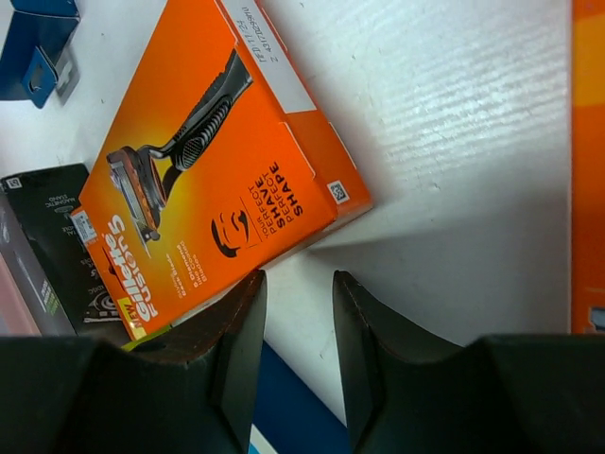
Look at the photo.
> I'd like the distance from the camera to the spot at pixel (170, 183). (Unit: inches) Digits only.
6.6
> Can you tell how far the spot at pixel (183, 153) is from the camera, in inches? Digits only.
6.1
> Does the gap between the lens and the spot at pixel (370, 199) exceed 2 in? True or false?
True.
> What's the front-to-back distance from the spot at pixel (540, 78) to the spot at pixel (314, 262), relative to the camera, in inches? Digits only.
2.6
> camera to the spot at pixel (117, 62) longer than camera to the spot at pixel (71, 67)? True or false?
False.
